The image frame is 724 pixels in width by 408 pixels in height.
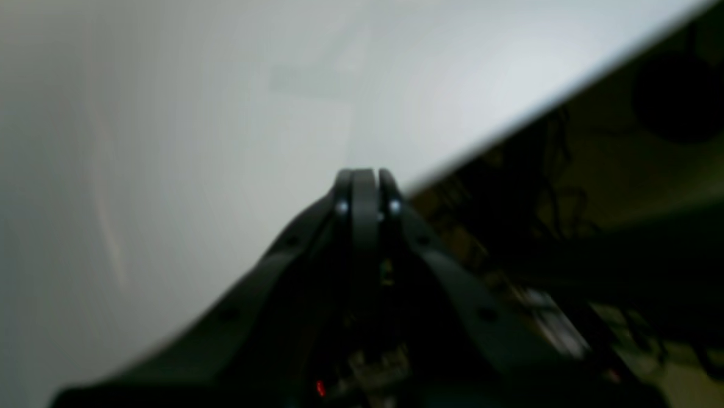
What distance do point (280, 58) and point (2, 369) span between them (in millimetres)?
301

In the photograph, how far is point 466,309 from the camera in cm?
6.5

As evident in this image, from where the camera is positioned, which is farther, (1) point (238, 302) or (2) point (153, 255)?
(2) point (153, 255)

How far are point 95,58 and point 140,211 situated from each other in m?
0.134

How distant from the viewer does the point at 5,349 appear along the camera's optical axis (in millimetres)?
236

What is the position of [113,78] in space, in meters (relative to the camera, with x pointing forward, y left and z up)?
(0.244, 0.184, 0.093)

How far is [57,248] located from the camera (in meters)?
0.239

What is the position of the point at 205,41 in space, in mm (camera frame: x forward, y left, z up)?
(226, 107, 111)

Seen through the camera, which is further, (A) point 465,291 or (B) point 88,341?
(B) point 88,341

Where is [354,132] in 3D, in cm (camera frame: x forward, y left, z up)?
(18.8, 0.4, 4.1)

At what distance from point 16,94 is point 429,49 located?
34.1cm

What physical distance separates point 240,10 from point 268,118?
0.081 m

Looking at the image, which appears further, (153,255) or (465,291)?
(153,255)

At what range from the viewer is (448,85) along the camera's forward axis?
178 mm

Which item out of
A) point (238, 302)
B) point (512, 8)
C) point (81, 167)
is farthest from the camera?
point (81, 167)

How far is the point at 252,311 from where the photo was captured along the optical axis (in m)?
0.063

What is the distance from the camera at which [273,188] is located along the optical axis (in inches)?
7.73

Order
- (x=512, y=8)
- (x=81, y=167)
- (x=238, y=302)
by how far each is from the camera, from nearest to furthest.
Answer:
(x=238, y=302) → (x=512, y=8) → (x=81, y=167)

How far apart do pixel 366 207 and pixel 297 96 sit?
128 millimetres

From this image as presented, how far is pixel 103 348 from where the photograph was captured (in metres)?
0.212

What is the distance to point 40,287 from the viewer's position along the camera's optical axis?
0.238 metres

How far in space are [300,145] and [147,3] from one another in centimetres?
17.6

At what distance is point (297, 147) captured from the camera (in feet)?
0.645
